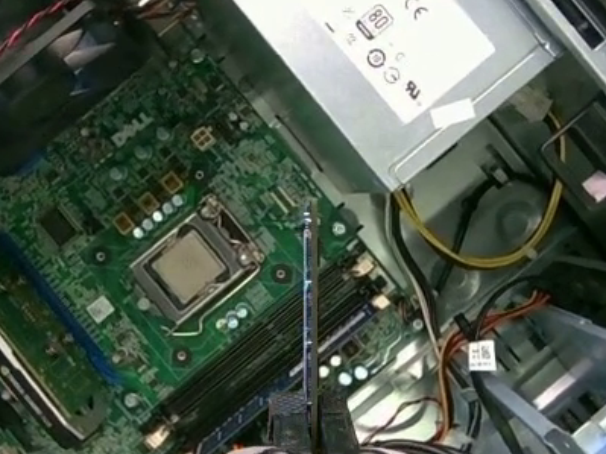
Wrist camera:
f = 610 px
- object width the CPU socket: 6.5 cm
